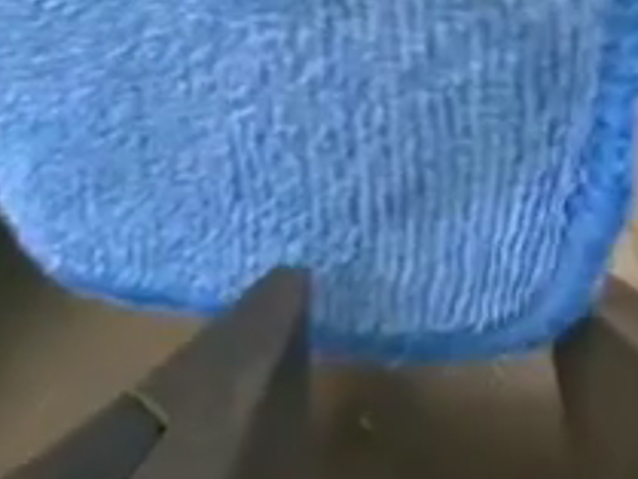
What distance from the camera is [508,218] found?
0.315 feet

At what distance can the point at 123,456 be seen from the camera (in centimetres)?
6.6

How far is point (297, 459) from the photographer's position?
9.4 centimetres

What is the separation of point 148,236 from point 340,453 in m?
0.065

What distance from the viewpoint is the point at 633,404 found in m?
0.084

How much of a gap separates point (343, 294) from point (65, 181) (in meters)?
0.033

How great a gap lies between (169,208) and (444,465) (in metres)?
0.072

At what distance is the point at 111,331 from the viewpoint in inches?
7.28

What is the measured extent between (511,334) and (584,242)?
1.3 cm

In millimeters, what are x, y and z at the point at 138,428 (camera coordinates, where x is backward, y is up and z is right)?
(-70, -13, -12)

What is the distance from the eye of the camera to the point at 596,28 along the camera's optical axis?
0.083 m

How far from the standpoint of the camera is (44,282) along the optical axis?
0.195 metres

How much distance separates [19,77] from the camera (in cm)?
10.2

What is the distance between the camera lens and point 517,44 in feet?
0.282

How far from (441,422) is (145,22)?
3.58 inches

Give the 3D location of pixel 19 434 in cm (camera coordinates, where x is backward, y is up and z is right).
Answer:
(-17.5, -3.3, -5.1)

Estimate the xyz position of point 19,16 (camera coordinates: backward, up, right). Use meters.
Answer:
(-0.098, 0.022, -0.030)
